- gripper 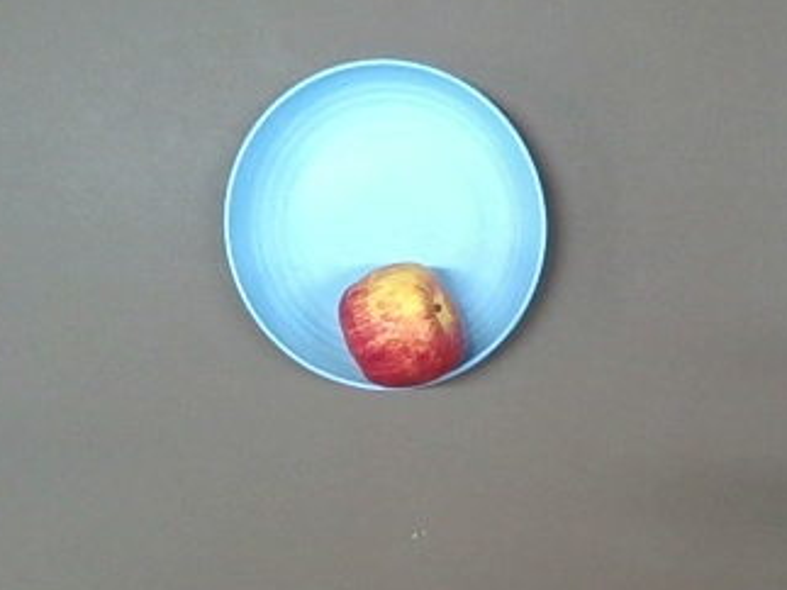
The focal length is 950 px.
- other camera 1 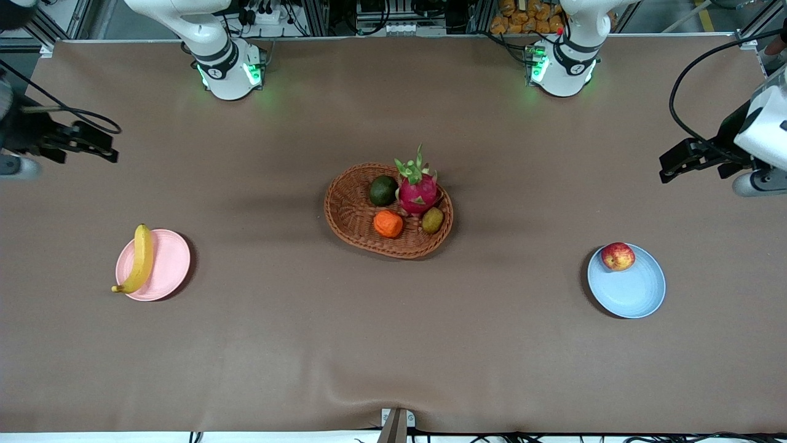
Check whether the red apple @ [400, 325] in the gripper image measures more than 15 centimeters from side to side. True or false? false
